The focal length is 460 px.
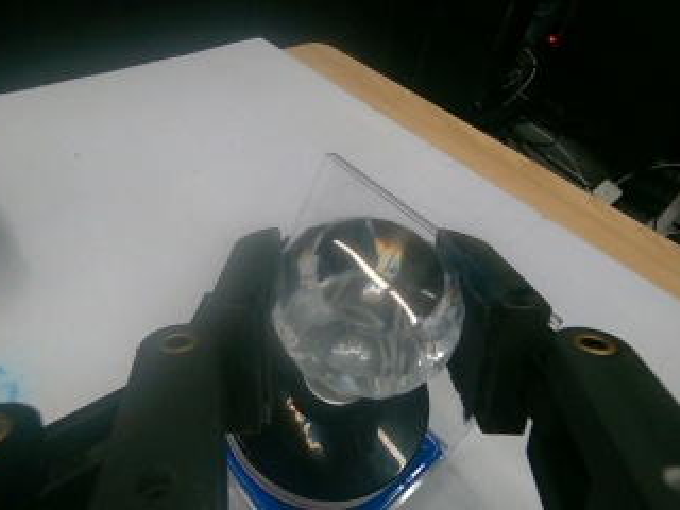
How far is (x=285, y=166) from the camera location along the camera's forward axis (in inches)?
15.13

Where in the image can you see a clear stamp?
(366, 309)

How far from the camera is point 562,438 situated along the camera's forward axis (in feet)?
0.224

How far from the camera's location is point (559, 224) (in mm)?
377

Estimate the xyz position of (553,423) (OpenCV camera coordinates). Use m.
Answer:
(0.032, 0.025, 0.071)

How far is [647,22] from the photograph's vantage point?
4.839 feet

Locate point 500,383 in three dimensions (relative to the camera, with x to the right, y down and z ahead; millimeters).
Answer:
(28, 22, 81)

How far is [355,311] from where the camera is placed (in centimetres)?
8.6

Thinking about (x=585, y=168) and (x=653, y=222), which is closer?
(x=653, y=222)

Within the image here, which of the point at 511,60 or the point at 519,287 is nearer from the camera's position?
the point at 519,287

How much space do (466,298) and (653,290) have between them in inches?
12.59

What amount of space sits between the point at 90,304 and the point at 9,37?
1.594 ft

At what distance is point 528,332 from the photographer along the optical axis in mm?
77

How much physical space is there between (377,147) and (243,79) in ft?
0.560

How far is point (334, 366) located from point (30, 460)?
1.89 inches

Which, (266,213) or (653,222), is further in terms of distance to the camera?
(653,222)

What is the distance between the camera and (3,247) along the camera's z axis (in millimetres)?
285

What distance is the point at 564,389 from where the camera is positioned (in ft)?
0.218
